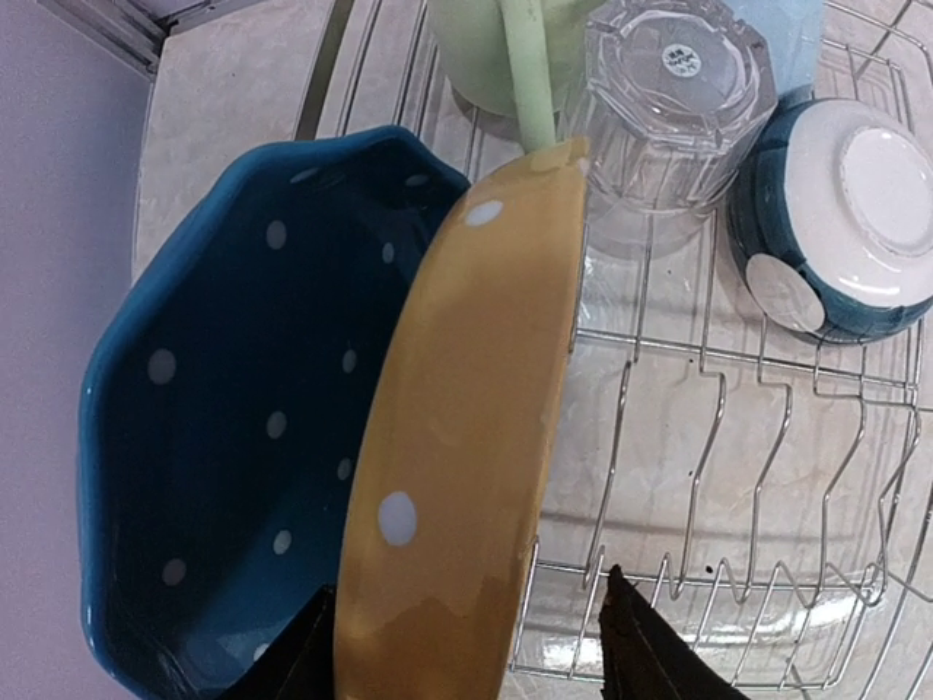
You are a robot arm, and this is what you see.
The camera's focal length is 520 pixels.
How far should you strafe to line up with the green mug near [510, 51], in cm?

Right 1.4 centimetres

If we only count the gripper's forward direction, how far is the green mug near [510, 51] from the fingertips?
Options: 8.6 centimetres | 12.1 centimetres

12.1 centimetres

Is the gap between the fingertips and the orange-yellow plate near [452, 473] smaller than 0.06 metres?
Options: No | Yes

Yes

